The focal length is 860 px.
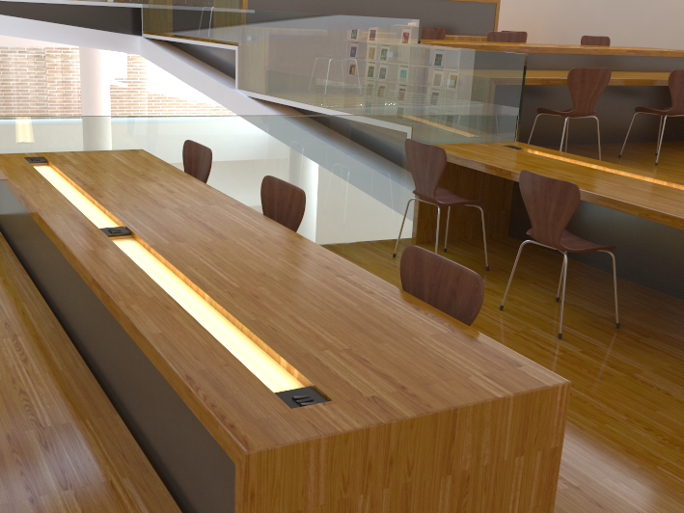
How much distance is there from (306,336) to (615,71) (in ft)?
19.4

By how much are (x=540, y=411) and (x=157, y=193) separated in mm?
2110

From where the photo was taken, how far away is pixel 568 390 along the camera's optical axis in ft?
6.03

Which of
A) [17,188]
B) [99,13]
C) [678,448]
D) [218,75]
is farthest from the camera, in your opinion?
[99,13]

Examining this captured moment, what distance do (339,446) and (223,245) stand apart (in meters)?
1.31

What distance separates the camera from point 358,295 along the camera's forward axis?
234 cm

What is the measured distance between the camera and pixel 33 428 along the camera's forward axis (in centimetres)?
217

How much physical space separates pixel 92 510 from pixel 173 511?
172 mm

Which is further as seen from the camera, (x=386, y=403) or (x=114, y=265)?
(x=114, y=265)

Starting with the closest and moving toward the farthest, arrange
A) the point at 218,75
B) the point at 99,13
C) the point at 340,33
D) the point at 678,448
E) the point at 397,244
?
the point at 678,448
the point at 397,244
the point at 340,33
the point at 218,75
the point at 99,13

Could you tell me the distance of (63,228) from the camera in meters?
2.87

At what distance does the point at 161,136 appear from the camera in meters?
4.56

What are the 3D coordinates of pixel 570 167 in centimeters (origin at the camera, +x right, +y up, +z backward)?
(123, 48, -461)

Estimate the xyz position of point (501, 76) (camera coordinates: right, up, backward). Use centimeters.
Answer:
(103, 116, -556)

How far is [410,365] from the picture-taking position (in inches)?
74.0

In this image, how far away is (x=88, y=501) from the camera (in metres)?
1.86

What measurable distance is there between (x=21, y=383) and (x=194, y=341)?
75cm

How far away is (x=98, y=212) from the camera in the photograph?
10.5 feet

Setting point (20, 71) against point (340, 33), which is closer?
point (340, 33)

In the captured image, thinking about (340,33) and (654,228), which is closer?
(654,228)

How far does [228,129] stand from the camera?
15.4 ft

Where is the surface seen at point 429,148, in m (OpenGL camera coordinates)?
(0.46, 0.57, -4.53)

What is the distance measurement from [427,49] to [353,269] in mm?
3929
